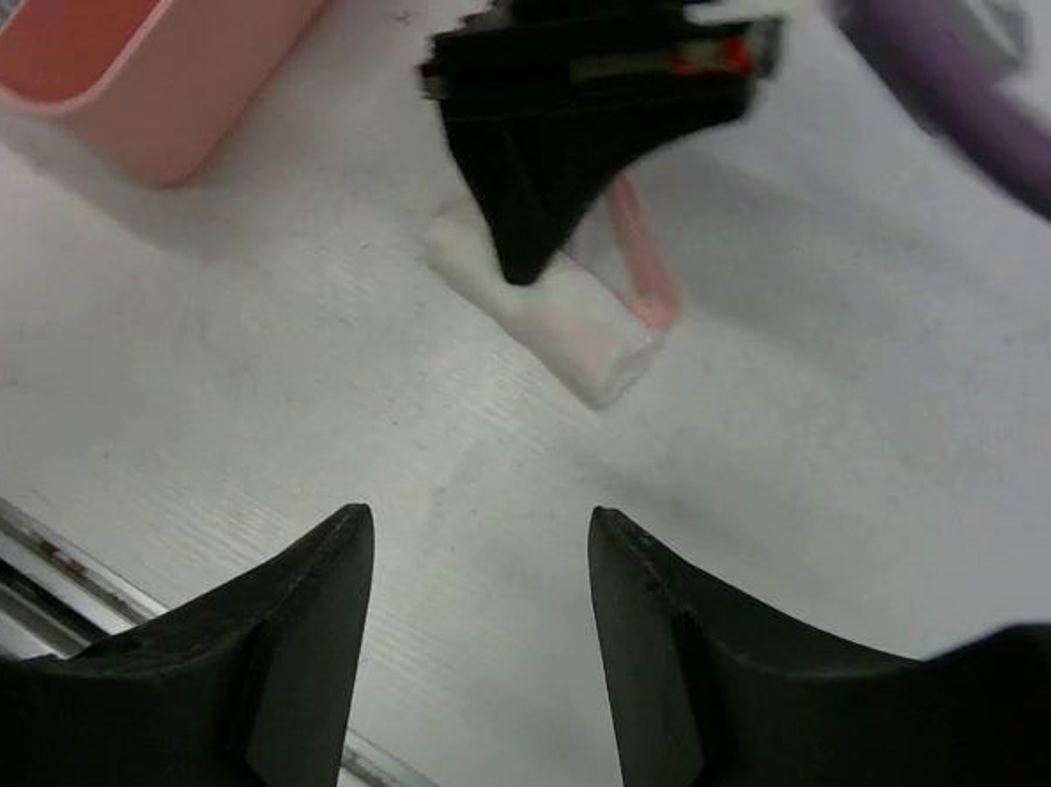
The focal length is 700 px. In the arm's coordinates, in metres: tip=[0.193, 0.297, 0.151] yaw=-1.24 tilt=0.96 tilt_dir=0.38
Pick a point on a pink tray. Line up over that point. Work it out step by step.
Pink tray: pixel (149, 78)
Going straight down, the gripper lands at: (495, 499)
Offset right in the picture ~ -0.129 m
Offset up in the picture ~ 0.157 m
Picture right, in the arm's axes = (cos(yaw), sin(yaw)) = (cos(-1.24), sin(-1.24)) = (0.325, -0.946)
Picture up, in the arm's axes = (-sin(yaw), cos(yaw)) = (0.946, 0.325)
Move = offset right * picture right + offset up * picture up = -0.129 * (0.325, -0.946) + 0.157 * (0.946, 0.325) = (0.107, 0.173) m
Target = tip + move = (0.193, 0.297) + (0.107, 0.173) = (0.300, 0.470) m
Length of the move = sqrt(0.107**2 + 0.173**2) = 0.203 m
Already lined up (within 0.02 m)? 0.203 >= 0.02, so no
